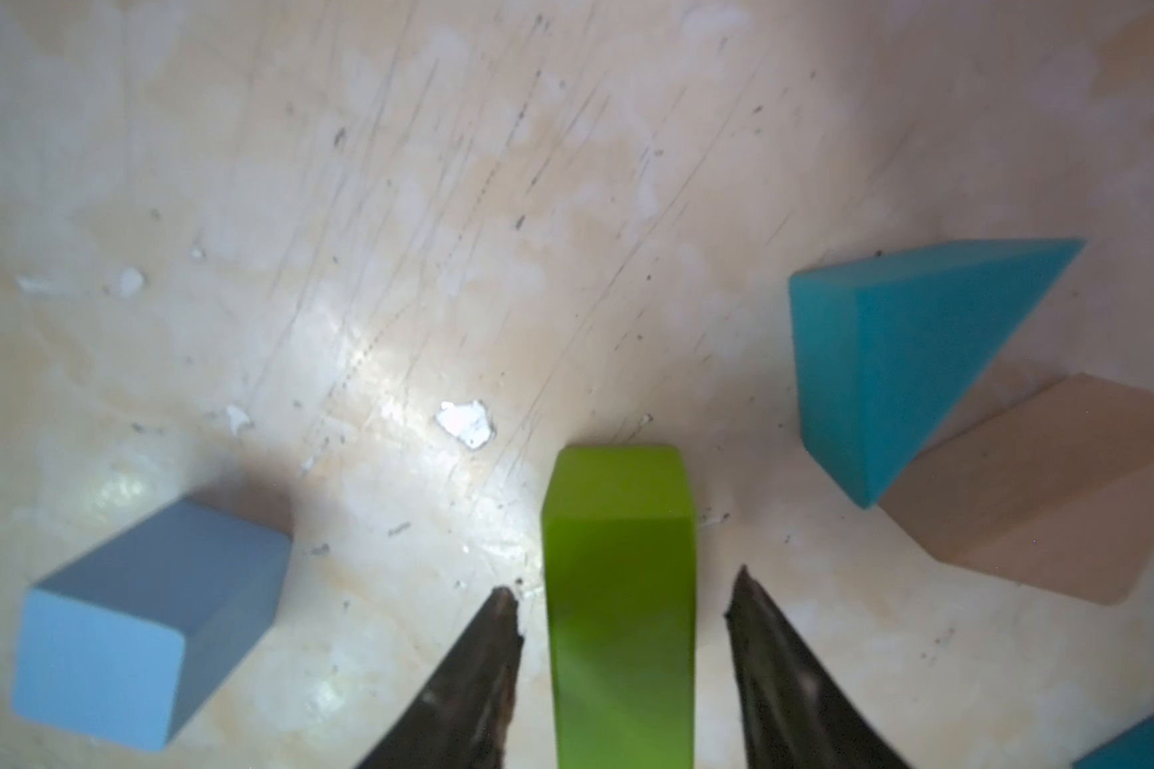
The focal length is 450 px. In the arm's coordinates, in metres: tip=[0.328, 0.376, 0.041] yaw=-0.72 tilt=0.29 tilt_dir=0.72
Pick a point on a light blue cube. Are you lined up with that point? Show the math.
Light blue cube: pixel (130, 628)
Where the gripper would land: (626, 609)
Gap right in the picture: about -0.096 m
Gap up in the picture: about 0.002 m
Picture right, in the arm's axes = (cos(yaw), sin(yaw)) = (cos(-0.72), sin(-0.72)) = (0.752, -0.659)
Picture up, in the arm's axes = (-sin(yaw), cos(yaw)) = (0.659, 0.752)
Move = gap right * picture right + gap up * picture up = -0.096 * (0.752, -0.659) + 0.002 * (0.659, 0.752) = (-0.071, 0.065) m
New position = tip + move = (0.328, 0.376) + (-0.071, 0.065) = (0.257, 0.441) m
Length of the move = sqrt((-0.071)^2 + 0.065^2) = 0.096 m
Lined up (within 0.02 m)? 0.096 >= 0.02, so no
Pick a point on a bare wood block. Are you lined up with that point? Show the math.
Bare wood block: pixel (1057, 496)
Where the gripper would land: (626, 609)
Gap right in the picture: about 0.087 m
Gap up in the picture: about 0.025 m
Picture right, in the arm's axes = (cos(yaw), sin(yaw)) = (cos(-0.72), sin(-0.72)) = (0.752, -0.659)
Picture up, in the arm's axes = (-sin(yaw), cos(yaw)) = (0.659, 0.752)
Move = gap right * picture right + gap up * picture up = 0.087 * (0.752, -0.659) + 0.025 * (0.659, 0.752) = (0.082, -0.039) m
New position = tip + move = (0.328, 0.376) + (0.082, -0.039) = (0.410, 0.337) m
Length of the move = sqrt(0.082^2 + (-0.039)^2) = 0.091 m
Lined up (within 0.02 m)? 0.091 >= 0.02, so no
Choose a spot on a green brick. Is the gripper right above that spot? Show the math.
Green brick: pixel (619, 593)
Where the gripper would land: (626, 609)
Gap right in the picture: about -0.001 m
Gap up in the picture: about 0.009 m
Picture right, in the arm's axes = (cos(yaw), sin(yaw)) = (cos(-0.72), sin(-0.72)) = (0.752, -0.659)
Picture up, in the arm's axes = (-sin(yaw), cos(yaw)) = (0.659, 0.752)
Move = gap right * picture right + gap up * picture up = -0.001 * (0.752, -0.659) + 0.009 * (0.659, 0.752) = (0.005, 0.007) m
New position = tip + move = (0.328, 0.376) + (0.005, 0.007) = (0.333, 0.383) m
Length of the move = sqrt(0.005^2 + 0.007^2) = 0.009 m
Lined up (within 0.02 m)? 0.009 < 0.02, so yes
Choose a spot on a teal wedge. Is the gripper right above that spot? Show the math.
Teal wedge: pixel (890, 357)
Where the gripper would land: (626, 609)
Gap right in the picture: about 0.049 m
Gap up in the picture: about 0.052 m
Picture right, in the arm's axes = (cos(yaw), sin(yaw)) = (cos(-0.72), sin(-0.72)) = (0.752, -0.659)
Picture up, in the arm's axes = (-sin(yaw), cos(yaw)) = (0.659, 0.752)
Move = gap right * picture right + gap up * picture up = 0.049 * (0.752, -0.659) + 0.052 * (0.659, 0.752) = (0.071, 0.007) m
New position = tip + move = (0.328, 0.376) + (0.071, 0.007) = (0.399, 0.383) m
Length of the move = sqrt(0.071^2 + 0.007^2) = 0.071 m
Lined up (within 0.02 m)? 0.071 >= 0.02, so no
